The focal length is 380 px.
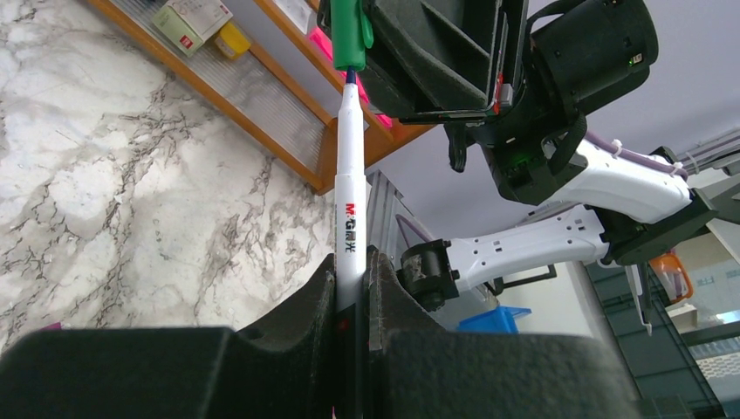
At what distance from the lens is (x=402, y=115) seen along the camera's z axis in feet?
0.639

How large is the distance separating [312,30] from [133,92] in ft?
0.694

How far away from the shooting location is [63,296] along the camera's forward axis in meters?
0.278

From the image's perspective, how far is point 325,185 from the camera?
1.903ft

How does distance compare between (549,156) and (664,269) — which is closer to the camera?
(549,156)

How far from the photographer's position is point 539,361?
1.26 inches

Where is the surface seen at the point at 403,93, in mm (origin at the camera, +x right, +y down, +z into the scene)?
(13, -54, 169)

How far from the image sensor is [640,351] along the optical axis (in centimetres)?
205.2

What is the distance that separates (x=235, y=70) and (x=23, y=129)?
299 millimetres

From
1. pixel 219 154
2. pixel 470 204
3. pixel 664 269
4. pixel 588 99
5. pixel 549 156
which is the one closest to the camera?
pixel 588 99

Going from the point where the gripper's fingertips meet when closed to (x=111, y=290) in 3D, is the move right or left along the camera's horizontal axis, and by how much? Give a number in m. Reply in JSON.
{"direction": "left", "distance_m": 0.207}

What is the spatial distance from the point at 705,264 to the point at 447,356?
9.947 feet

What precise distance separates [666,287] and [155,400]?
2.770m

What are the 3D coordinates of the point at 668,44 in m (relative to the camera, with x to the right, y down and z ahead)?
(0.457, -0.262, 0.580)

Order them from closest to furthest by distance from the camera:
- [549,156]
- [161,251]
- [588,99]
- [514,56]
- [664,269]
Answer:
[514,56]
[588,99]
[549,156]
[161,251]
[664,269]

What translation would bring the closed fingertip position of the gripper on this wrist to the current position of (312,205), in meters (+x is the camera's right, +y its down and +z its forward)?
(-0.086, -0.032, 0.430)

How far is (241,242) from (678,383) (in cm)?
231.9

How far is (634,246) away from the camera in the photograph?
1.454ft

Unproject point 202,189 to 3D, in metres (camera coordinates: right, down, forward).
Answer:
(-0.192, -0.027, 0.424)

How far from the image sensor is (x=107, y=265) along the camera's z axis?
31.1 centimetres

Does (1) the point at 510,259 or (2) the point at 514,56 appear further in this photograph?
(1) the point at 510,259

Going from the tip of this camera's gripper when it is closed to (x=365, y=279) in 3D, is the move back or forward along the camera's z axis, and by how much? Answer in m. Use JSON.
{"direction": "back", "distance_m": 0.035}

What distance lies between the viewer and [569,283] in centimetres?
249.5

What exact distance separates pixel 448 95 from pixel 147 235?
1.028 feet

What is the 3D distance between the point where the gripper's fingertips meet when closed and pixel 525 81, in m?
0.189

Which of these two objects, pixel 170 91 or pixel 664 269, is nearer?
pixel 170 91

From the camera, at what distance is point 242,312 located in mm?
398
